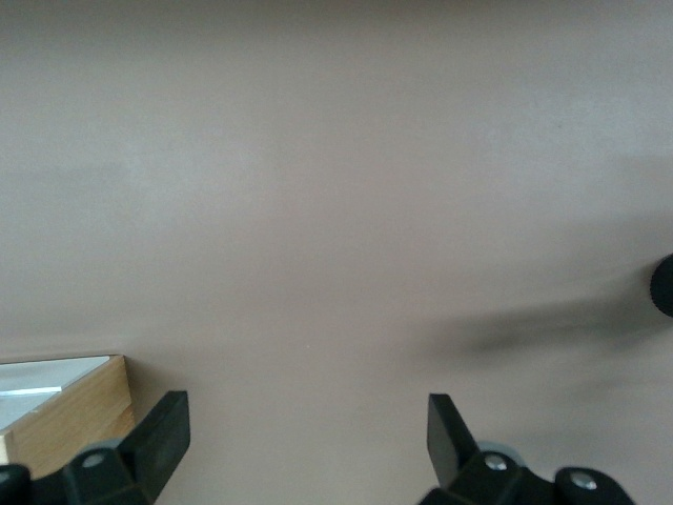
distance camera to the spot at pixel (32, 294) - 23.0 in
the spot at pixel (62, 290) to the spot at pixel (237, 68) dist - 15.8 in
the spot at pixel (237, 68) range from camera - 21.2 in
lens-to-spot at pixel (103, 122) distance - 21.6 in
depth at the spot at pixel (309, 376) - 23.2 in
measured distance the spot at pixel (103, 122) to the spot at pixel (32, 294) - 10.6 in
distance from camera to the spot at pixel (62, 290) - 22.9 in
